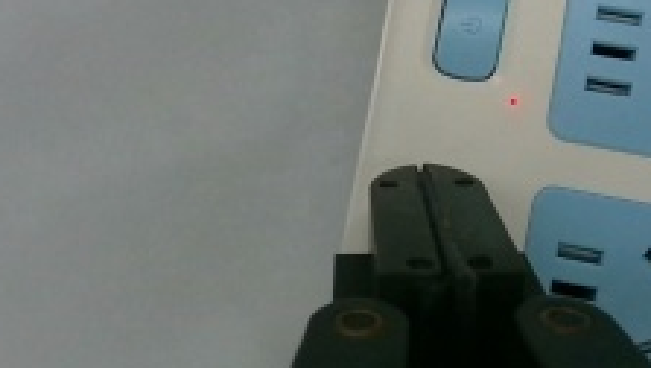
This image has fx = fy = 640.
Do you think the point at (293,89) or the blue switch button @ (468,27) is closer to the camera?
The blue switch button @ (468,27)

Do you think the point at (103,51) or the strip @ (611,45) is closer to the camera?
The strip @ (611,45)

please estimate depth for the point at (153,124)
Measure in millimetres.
About 150 millimetres

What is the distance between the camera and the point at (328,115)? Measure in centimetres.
About 14.5 centimetres

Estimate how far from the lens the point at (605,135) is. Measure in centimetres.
About 10.7 centimetres

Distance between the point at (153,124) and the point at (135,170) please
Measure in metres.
About 0.012 metres

